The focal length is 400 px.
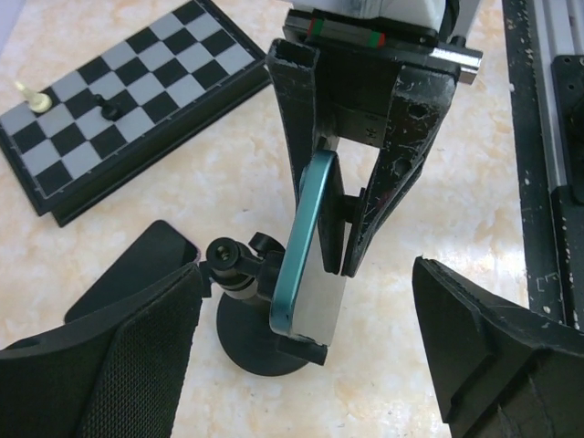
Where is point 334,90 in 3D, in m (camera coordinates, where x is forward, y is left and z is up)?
(0.182, -0.020, 0.059)

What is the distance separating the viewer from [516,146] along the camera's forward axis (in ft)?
1.482

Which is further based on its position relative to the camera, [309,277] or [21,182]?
[21,182]

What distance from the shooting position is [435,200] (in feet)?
1.410

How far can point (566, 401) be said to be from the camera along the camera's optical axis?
2.45 inches

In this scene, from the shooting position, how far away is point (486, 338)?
9.0cm

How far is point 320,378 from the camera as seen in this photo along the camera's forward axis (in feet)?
1.244

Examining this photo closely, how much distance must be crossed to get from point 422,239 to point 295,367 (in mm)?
186

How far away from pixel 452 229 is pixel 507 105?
0.178m

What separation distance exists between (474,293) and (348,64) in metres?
0.102

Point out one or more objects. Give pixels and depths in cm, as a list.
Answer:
- phone (307,255): 13.8 cm

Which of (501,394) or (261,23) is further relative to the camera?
(261,23)

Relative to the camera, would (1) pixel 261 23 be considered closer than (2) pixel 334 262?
No

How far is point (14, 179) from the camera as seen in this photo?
50.5 centimetres

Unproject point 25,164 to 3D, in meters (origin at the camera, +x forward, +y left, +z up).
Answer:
(0.465, 0.306, 0.063)

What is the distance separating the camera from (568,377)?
0.061 meters

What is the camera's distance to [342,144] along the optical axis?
18.31 inches

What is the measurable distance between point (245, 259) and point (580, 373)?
17.3cm
